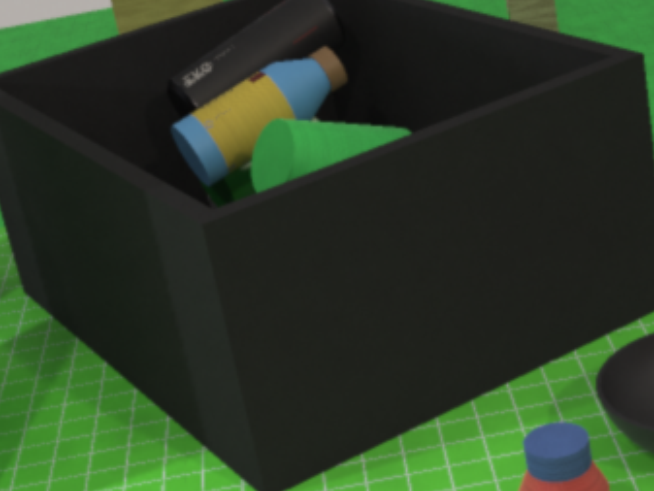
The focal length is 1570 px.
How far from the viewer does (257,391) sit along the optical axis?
2.811ft

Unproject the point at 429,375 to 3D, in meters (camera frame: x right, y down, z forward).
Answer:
(0.060, 0.076, 0.915)

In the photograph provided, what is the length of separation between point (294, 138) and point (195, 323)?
0.546 ft

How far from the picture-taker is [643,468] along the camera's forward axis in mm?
837

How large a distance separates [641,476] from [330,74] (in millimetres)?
396

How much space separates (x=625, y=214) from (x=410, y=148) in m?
0.170

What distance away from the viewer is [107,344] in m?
1.054

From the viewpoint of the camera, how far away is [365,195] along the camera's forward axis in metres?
0.858

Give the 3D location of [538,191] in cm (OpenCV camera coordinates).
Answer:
(12.5, -3.2, 91.9)

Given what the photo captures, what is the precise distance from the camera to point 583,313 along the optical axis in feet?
3.158

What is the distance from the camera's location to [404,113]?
1.190m

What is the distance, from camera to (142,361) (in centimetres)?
99.6

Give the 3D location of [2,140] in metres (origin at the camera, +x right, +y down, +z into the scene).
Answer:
(-0.227, -0.073, 1.103)

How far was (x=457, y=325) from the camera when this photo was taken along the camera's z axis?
0.915m

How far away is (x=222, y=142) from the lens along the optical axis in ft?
3.502
